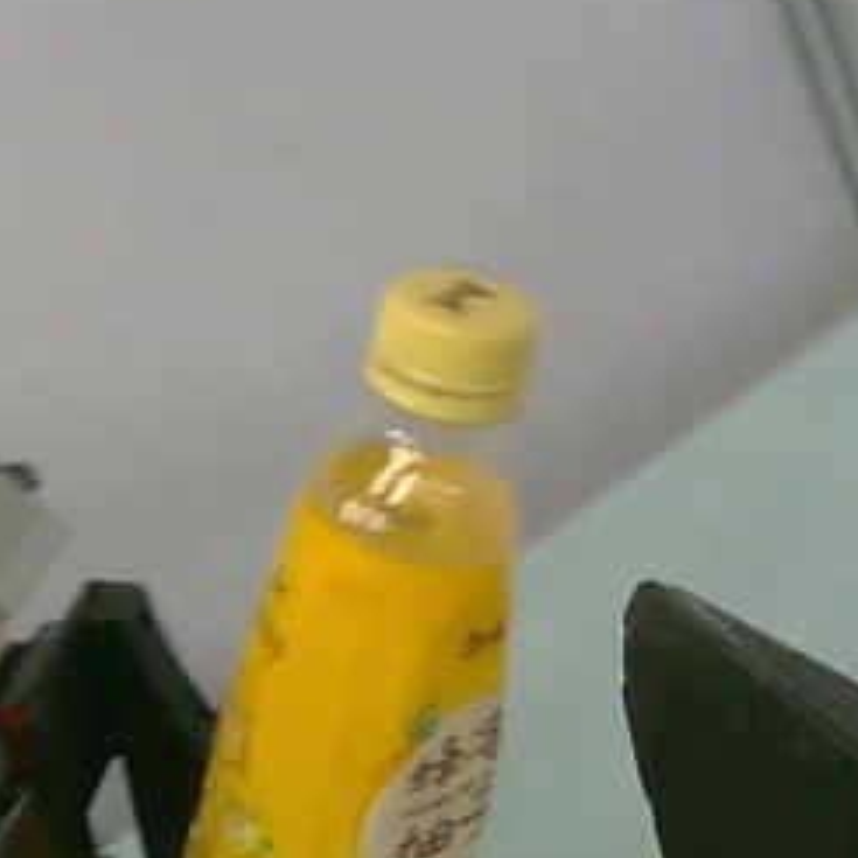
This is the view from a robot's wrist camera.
> Suppose the length of the yellow bottle near (362, 730) minus the length of the yellow cap near (453, 330) came out below zero. Must something have gone wrong?
yes
> Held at the same distance in front of a wrist camera, which would block more of the view, the yellow cap near (453, 330) or the yellow bottle near (362, 730)?
the yellow bottle
